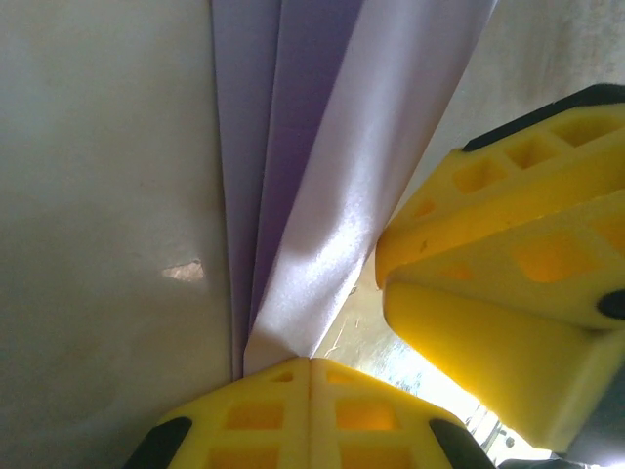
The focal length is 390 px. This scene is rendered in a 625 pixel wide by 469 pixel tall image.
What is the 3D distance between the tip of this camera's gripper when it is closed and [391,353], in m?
0.046

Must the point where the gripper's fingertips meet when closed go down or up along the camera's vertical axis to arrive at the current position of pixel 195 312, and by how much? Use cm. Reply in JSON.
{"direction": "up", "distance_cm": 2.1}

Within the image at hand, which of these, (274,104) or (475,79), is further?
(475,79)

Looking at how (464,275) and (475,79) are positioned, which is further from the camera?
(475,79)

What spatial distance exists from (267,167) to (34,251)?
1.47 inches

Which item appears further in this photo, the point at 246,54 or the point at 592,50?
the point at 592,50

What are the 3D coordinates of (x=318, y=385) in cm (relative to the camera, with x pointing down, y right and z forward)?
(2.9, 0.3, 7.6)

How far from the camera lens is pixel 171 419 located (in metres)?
0.064

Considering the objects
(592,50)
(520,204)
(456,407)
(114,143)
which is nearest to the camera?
(114,143)

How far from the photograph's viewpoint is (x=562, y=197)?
0.260 ft

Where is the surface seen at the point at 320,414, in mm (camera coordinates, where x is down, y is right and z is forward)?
(30, 3, 65)

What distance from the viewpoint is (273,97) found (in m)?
0.067

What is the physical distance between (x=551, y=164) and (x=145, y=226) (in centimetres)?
7.9

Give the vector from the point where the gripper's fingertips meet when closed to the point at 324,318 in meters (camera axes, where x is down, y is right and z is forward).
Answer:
(-0.016, 0.003, -0.006)

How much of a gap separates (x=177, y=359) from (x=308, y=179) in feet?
0.132

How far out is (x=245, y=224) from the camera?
0.238ft

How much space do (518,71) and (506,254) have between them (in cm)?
13.4

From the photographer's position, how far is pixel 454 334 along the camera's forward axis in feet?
0.228

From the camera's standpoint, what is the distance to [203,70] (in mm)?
63

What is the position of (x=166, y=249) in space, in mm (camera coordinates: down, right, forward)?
(2, -23, 64)

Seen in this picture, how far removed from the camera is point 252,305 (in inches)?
2.99

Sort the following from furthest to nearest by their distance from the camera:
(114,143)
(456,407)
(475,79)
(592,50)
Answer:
(592,50) > (456,407) > (475,79) > (114,143)

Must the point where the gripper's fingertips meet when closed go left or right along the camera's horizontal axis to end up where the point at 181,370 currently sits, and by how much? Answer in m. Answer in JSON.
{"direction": "left", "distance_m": 0.024}

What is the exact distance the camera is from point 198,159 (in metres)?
0.065

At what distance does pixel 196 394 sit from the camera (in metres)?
0.075
